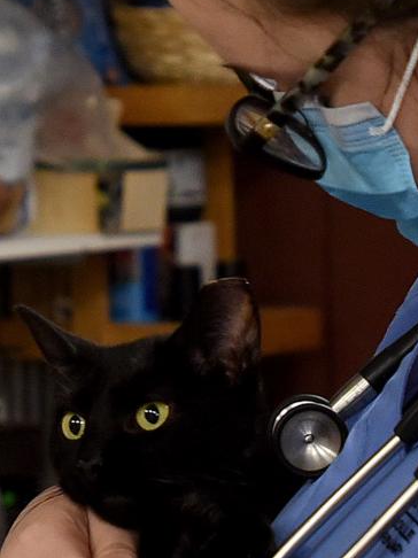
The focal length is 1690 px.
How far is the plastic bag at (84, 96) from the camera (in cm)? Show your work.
Edge pixels: (61, 36), (61, 168)
Physical size ~ 25.1 cm
Size in pixels = 168 - 36 = 132 px
Distance = focal length * physical size / size in pixels = 1690 * 25.1 / 132 = 321.4 cm
